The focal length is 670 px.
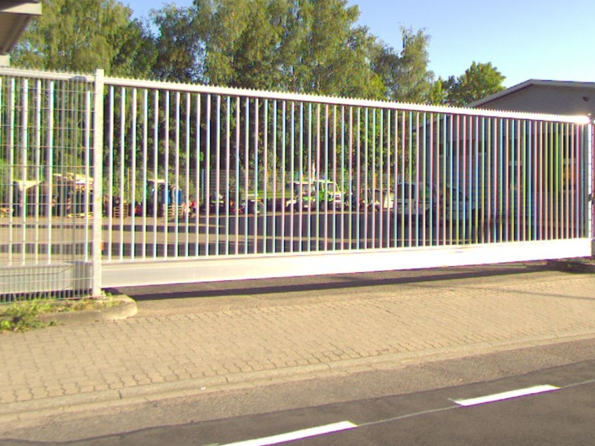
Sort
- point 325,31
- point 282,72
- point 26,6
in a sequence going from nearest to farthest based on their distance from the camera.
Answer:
point 26,6
point 282,72
point 325,31

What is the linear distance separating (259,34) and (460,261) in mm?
41245

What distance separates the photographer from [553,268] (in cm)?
1085

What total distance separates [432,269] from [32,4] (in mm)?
11110

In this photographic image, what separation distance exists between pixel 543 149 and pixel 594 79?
16.0 meters

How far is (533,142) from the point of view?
11.3 metres

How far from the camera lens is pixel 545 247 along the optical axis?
37.5ft

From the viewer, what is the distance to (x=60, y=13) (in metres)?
45.9

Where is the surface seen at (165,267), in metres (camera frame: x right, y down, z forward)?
(-1.62, 0.52, 8.32)

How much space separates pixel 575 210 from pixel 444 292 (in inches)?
180

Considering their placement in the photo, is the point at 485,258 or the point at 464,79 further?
the point at 464,79

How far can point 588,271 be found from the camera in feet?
35.0

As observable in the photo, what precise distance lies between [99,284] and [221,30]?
149ft

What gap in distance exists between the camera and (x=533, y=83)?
28.2 metres

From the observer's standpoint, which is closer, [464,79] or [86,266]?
[86,266]

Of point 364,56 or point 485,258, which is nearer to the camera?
point 485,258

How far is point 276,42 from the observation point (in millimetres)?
54326

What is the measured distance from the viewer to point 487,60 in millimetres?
71242

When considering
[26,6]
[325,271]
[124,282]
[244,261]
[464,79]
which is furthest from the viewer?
[464,79]

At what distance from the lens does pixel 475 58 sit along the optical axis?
234 feet

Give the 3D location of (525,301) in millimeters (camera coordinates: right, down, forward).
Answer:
(2913, 965, 8558)

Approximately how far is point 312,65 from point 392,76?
1565cm

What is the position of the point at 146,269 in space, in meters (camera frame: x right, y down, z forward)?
(-1.81, 0.53, 8.12)
